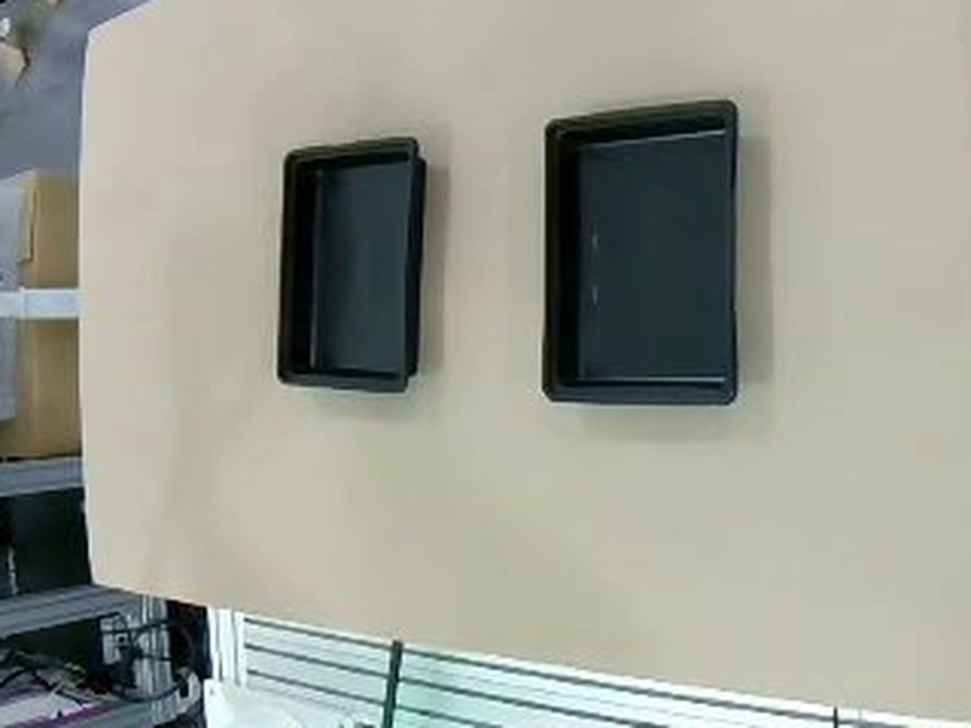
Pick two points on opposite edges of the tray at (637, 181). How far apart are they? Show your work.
True span ~ 12.8 cm
Edge pixels: (546, 252), (735, 252)
Apparent span = 735 - 546 = 189 px
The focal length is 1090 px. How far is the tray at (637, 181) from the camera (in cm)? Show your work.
Depth = focal length * true span / apparent span = 1090 * 12.8 / 189 = 73.8 cm
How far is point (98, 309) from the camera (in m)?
1.04
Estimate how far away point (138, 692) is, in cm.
221.7
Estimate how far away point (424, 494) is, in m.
0.83
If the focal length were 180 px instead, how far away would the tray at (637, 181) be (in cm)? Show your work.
Depth = focal length * true span / apparent span = 180 * 12.8 / 189 = 12.2 cm
